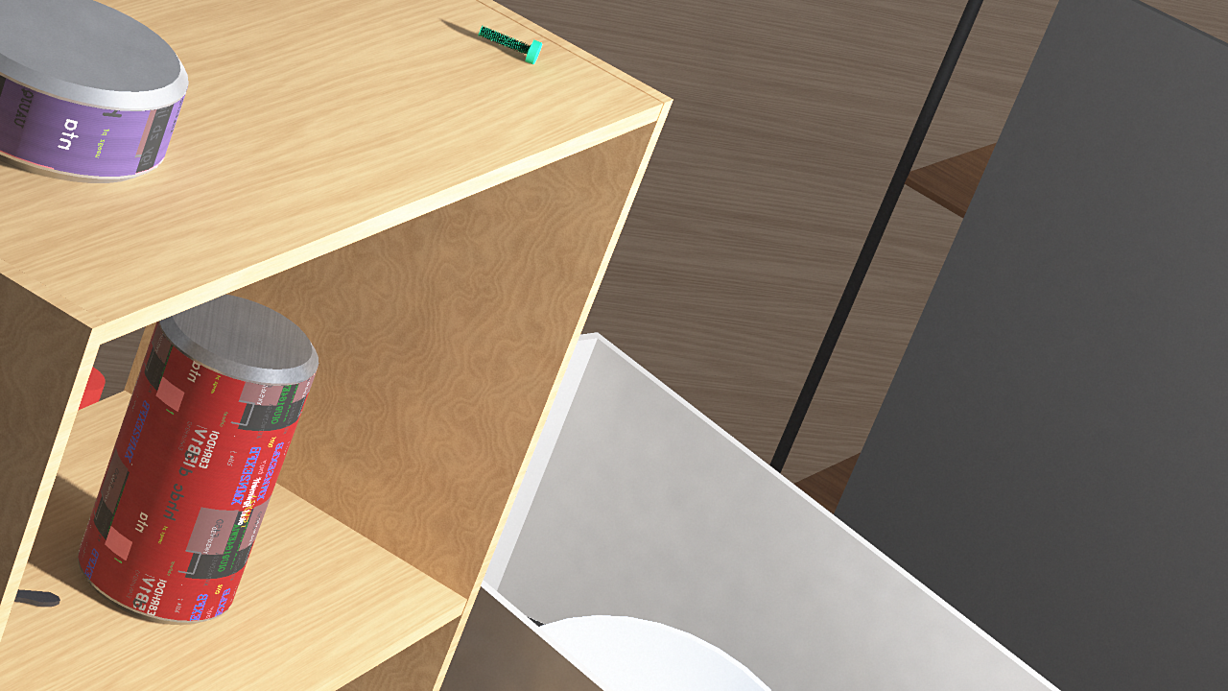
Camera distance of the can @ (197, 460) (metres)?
1.45
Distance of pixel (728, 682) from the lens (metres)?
1.83
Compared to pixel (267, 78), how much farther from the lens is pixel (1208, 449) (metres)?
0.51
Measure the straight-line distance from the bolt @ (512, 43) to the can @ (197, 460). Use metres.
0.21
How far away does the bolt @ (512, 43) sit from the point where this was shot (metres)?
1.47
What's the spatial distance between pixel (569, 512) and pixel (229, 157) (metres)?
0.71
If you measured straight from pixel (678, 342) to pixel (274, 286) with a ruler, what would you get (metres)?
3.33
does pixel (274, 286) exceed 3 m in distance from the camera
Nope.
